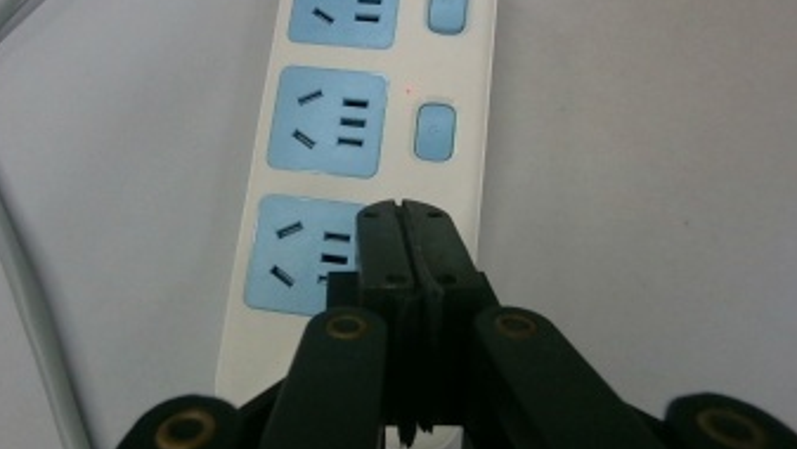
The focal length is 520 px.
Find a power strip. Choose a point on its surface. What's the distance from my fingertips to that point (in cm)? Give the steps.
Where the fingertips would meet: at (401, 242), depth ≈ 11.4 cm
Power strip: at (377, 93), depth ≈ 15.9 cm
Ahead = object depth − fingertip depth = 15.9 − 11.4 = 4.5 cm
Right of the fingertips ≈ -0.3 cm
Down from the fingertips ≈ -4.3 cm
Total distance = √(ahead² + right² + down²) = √(4.5² + (-0.3)² + (-4.3)²) = 6.2 cm
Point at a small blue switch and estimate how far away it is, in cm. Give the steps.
Position in the image: (436, 119)
Edges: (432, 159), (437, 105)
Apparent size = √((437 − 432)² + (159 − 105)²) = 54 px
True size ≈ 1.7 cm
Depth = focal length × true size ÷ apparent size = 520 × 1.7 ÷ 54 = 16.4 cm
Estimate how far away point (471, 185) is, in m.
0.153
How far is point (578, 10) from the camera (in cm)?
19.3
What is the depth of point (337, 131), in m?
0.157
